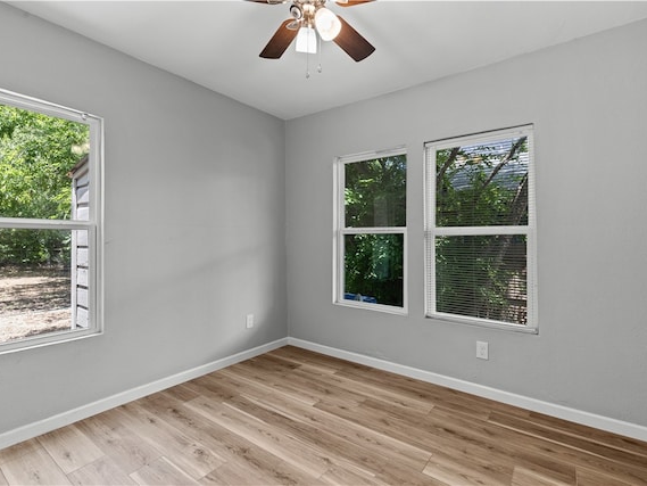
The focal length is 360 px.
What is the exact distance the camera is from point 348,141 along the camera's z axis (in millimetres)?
3452

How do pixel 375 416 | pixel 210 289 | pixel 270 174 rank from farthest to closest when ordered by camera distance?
pixel 270 174 → pixel 210 289 → pixel 375 416

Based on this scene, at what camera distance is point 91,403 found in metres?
2.35

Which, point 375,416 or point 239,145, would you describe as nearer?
point 375,416

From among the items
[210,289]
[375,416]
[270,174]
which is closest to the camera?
[375,416]

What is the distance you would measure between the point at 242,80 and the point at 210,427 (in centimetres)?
263

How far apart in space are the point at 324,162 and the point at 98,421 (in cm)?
280

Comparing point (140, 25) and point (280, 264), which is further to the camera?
point (280, 264)

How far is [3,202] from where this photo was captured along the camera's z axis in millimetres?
2036

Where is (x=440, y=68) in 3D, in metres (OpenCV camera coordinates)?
(0.90, -1.34, 2.73)

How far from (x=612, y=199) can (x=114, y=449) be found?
3.30 metres

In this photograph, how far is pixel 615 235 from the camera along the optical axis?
2196mm

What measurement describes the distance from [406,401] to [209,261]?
1.97 m

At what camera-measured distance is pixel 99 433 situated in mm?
2156

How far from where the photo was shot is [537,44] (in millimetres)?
2405

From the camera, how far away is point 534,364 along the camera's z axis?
247 centimetres

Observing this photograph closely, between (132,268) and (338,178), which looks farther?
(338,178)

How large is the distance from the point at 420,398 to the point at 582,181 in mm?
1860

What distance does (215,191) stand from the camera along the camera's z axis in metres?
3.17

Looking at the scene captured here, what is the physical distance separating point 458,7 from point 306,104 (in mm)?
1708

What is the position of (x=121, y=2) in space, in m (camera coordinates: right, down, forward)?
(-1.16, -1.37, 2.03)

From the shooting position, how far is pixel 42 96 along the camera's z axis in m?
2.16

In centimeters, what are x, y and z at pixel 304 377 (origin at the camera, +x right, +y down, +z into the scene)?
(-17, 115, 304)
